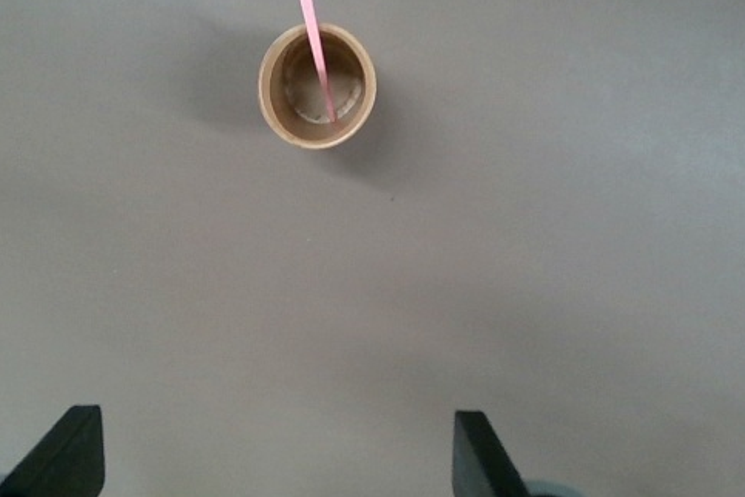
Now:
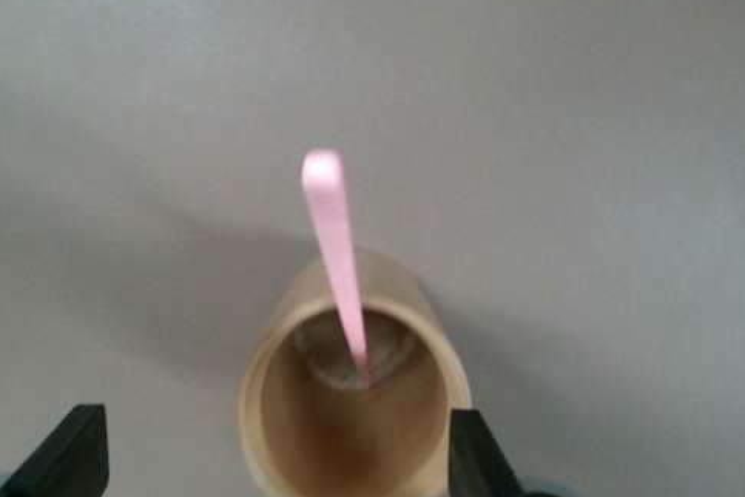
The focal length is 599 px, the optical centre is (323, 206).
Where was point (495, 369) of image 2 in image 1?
[412, 112]
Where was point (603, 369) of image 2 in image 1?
[479, 108]
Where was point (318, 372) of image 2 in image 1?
[302, 115]
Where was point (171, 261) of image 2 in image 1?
[206, 53]
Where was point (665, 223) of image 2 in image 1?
[515, 11]
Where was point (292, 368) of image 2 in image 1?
[285, 104]
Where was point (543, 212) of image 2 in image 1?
[438, 8]
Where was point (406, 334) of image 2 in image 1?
[355, 87]
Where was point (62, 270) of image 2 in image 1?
[136, 64]
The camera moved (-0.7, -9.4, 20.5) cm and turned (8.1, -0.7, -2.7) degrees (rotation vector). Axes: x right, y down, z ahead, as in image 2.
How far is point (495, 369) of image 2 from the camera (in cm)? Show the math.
In image 1: (412, 112)
Lens distortion: small
Corrected for the turn = (412, 112) rotated by (-8.1, 0.7, 2.7) degrees = (421, 202)
Parallax in y = 202 - 369 = -167 px
Pixels from centre = 202 - 206 = -4 px
Depth = (focal length × move down - pixels from centre × move ahead) / parallax = (599 × (-9.4) - (-4) × 20.5) / (-167) = (-5630.6 - (-82)) / (-167) = -5548.6 / (-167) = 33.2 cm
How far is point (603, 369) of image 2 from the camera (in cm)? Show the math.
In image 1: (479, 108)
Lens distortion: small
Corrected for the turn = (479, 108) rotated by (-8.1, 0.7, 2.7) degrees = (487, 201)
Parallax in y = 201 - 369 = -168 px
Pixels from centre = 201 - 206 = -5 px
Depth = (focal length × move down - pixels from centre × move ahead) / parallax = (599 × (-9.4) - (-5) × 20.5) / (-168) = (-5630.6 - (-102.5)) / (-168) = -5528.1 / (-168) = 32.9 cm
